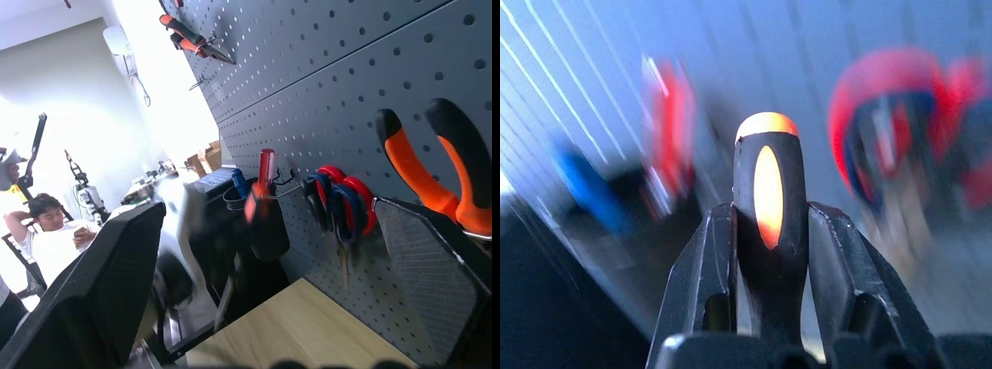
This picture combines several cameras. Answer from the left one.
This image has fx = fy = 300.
Find the distance between the surface at column 457, row 264 and the camera. [mm]
It's about 65 mm away.

Please determine how far apart the surface at column 138, row 222 and the surface at column 347, row 227 are. [mm]
Best guess: 287 mm.

Less than 200 mm from the camera: is that where the surface at column 409, row 347 is? (Y/N)
N

i need the depth for the surface at column 347, row 227
[mm]
Maybe 330 mm.

Tell which is farther away: the surface at column 437, row 237 or the surface at column 200, row 201.
It would be the surface at column 200, row 201.

From this vantage point, how far off is the surface at column 344, row 48, in mm?
Around 235 mm.

